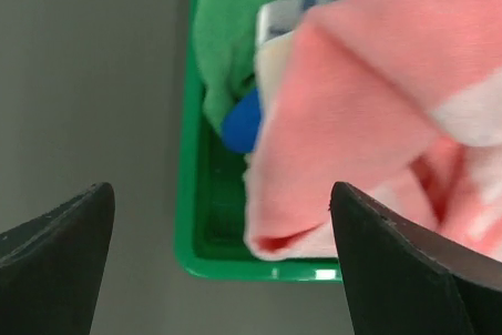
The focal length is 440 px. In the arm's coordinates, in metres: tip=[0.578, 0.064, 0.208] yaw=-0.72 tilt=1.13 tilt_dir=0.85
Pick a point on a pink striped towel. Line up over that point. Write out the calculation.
Pink striped towel: pixel (410, 73)
Going straight down, the gripper lands at: (220, 220)
Gap right in the picture ≈ 0.082 m
Gap up in the picture ≈ 0.055 m
Picture right, in the arm's axes = (cos(yaw), sin(yaw)) = (cos(-0.72), sin(-0.72)) = (0.752, -0.659)
Picture up, in the arm's axes = (-sin(yaw), cos(yaw)) = (0.659, 0.752)
Move = gap right · picture right + gap up · picture up = 0.082 · (0.752, -0.659) + 0.055 · (0.659, 0.752) = (0.098, -0.013) m
Target = tip + move = (0.578, 0.064) + (0.098, -0.013) = (0.676, 0.051) m
Length of the move = √(0.098² + (-0.013)²) = 0.099 m
Lined up to begin with (within 0.02 m)? 0.099 ≥ 0.02, so no
